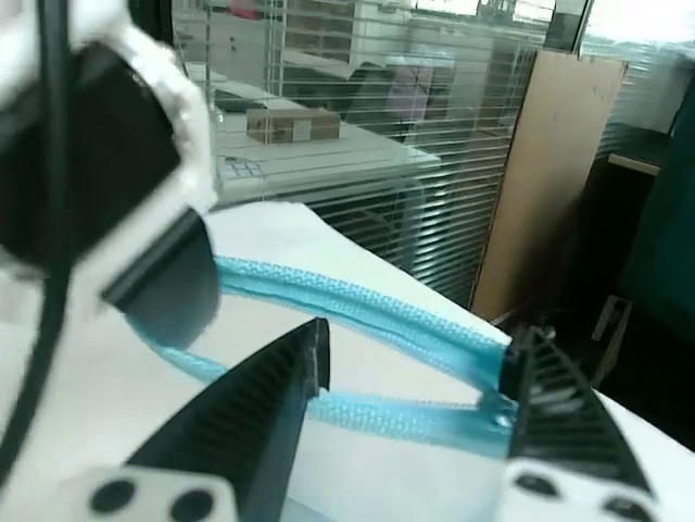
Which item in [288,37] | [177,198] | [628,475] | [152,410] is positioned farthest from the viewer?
[288,37]

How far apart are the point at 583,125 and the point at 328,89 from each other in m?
0.80

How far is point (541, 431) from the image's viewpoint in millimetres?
87

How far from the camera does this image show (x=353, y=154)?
3.084 feet

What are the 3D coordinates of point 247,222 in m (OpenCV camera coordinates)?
(-0.146, -0.051, 0.636)

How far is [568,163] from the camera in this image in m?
1.34

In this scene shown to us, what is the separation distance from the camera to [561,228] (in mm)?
1476

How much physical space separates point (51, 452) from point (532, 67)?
3.652 feet

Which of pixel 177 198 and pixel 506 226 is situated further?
pixel 506 226

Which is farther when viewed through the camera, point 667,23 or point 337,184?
point 667,23

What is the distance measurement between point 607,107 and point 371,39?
32.11 inches

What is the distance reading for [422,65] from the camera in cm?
94.5

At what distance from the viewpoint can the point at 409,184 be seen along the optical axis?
3.472ft

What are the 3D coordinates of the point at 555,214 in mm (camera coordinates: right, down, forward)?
(565, -134, 1414)

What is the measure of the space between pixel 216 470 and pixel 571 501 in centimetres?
5.5

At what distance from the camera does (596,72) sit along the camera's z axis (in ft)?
4.05

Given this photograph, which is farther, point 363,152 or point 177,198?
point 363,152

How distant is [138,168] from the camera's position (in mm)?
117

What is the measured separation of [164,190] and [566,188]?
56.34 inches

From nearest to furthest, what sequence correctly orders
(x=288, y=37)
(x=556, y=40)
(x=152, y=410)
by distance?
(x=152, y=410)
(x=288, y=37)
(x=556, y=40)

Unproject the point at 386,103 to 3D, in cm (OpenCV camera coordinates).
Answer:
(5.1, -30.0, 93.6)

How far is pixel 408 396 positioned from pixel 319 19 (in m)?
0.62

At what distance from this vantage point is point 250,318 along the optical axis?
1.484ft
